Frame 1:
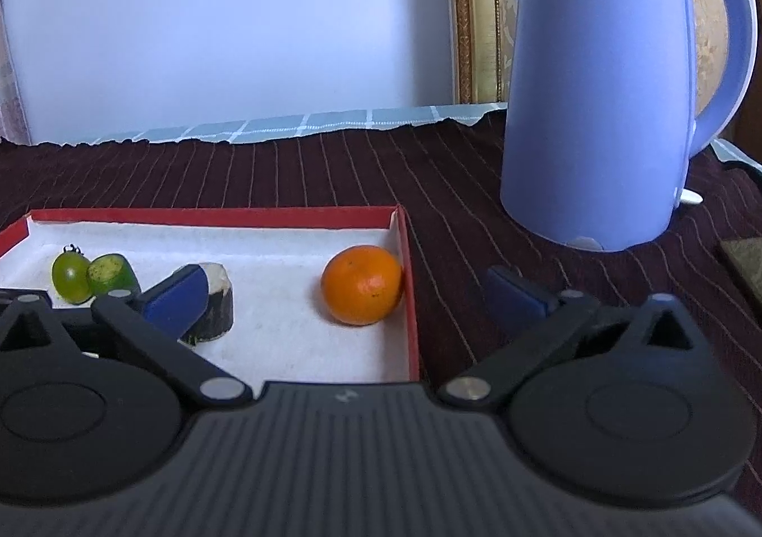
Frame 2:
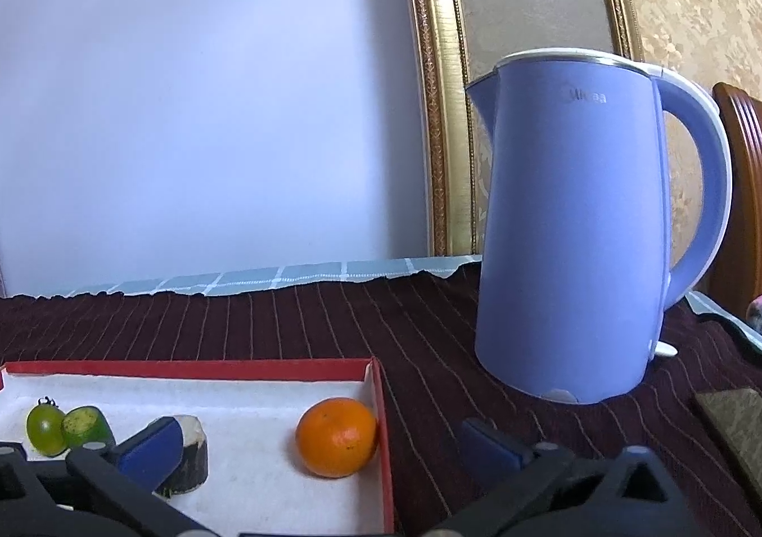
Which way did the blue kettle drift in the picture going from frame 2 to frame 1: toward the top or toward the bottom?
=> Toward the top.
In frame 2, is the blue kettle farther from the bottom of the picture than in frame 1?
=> No.
